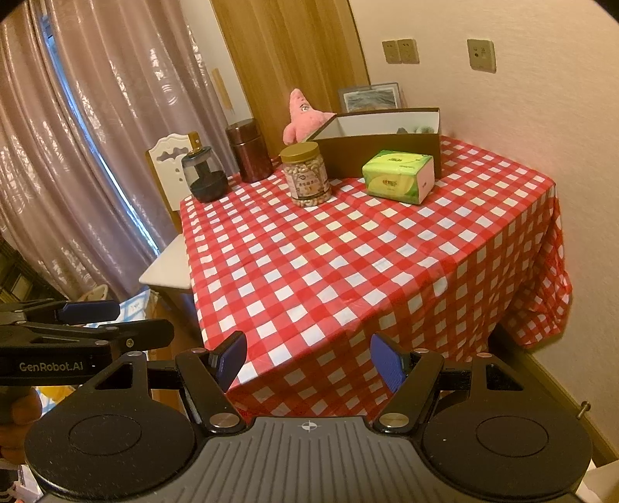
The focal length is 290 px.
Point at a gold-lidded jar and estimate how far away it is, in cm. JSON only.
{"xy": [304, 163], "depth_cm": 62.4}
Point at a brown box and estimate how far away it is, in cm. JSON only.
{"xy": [349, 140], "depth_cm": 65.8}
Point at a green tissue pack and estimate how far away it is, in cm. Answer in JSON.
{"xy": [402, 177], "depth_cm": 54.5}
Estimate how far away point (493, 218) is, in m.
0.476
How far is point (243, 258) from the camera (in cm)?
59.8
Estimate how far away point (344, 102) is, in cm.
92.1
